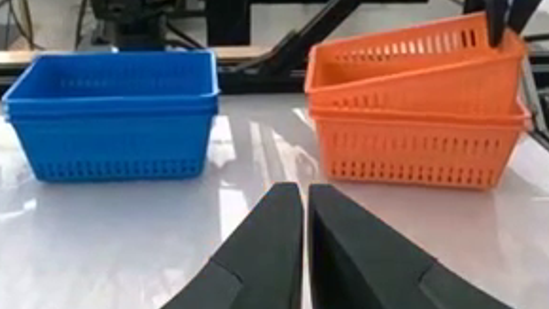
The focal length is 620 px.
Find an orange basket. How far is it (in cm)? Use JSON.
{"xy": [381, 146], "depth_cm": 44.7}
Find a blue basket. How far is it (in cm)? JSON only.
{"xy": [112, 112], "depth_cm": 42.4}
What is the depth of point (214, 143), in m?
0.524
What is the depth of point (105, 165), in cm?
44.9
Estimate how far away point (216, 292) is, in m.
0.066
